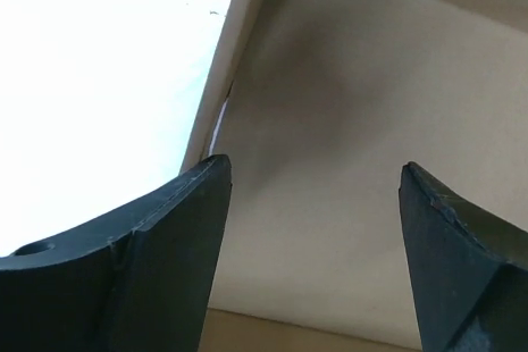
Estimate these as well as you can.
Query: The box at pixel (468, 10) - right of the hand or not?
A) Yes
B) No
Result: A) Yes
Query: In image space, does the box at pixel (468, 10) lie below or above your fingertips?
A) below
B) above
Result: B) above
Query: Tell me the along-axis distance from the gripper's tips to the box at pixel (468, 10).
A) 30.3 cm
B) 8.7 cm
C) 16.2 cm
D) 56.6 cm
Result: B) 8.7 cm
